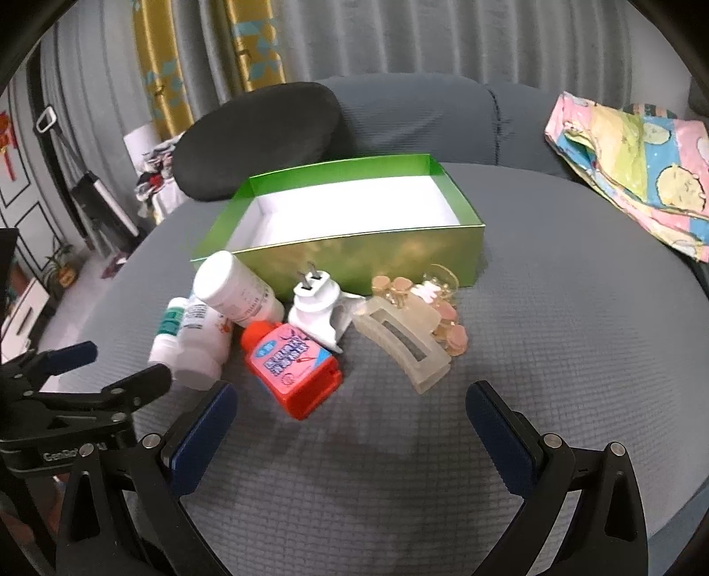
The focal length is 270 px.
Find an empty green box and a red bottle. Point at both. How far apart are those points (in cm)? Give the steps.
Empty green box: at (354, 258), depth ≈ 23.3 cm
Red bottle: at (293, 366), depth ≈ 17.8 cm
Difference in the image plane ≈ 9.1 cm
Depth difference = 23.3 − 17.8 = 5.5 cm
Total distance = √(difference in the image plane² + depth difference²) = √(9.1² + 5.5²) = 10.6 cm
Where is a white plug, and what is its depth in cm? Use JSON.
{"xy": [317, 313], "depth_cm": 20.5}
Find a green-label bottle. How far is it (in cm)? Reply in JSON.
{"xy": [166, 329], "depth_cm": 21.9}
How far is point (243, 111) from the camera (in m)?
0.448
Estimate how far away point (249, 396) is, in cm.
20.1
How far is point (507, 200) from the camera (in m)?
0.372
